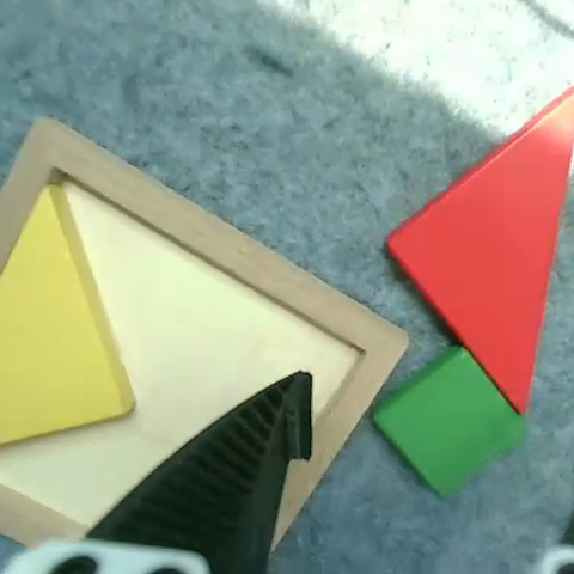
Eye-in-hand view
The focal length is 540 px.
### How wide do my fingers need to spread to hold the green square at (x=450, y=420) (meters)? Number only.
0.036

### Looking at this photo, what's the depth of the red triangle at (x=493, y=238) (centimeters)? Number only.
15.4

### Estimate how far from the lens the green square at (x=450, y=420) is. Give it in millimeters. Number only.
165

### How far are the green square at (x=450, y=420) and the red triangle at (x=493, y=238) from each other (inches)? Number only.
2.2

